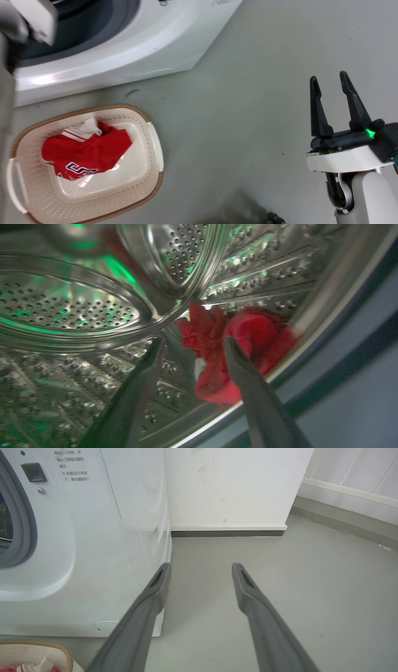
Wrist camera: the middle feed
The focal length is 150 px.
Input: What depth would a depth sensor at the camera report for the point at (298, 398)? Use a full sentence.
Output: From the look of it, the point at (298, 398) is 0.127 m from the camera.
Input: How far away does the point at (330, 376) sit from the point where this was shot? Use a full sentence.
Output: Along the camera's viewing axis, the point at (330, 376) is 0.113 m out.
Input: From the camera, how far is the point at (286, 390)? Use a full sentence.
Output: From where the picture was taken, the point at (286, 390) is about 0.133 m away.
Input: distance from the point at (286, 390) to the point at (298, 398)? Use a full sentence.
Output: Between the point at (286, 390) and the point at (298, 398), the distance is 0.011 m.
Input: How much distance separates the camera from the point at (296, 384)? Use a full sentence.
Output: From the look of it, the point at (296, 384) is 0.129 m from the camera.
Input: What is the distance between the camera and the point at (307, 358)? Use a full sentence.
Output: The z-distance from the camera to the point at (307, 358) is 0.127 m.
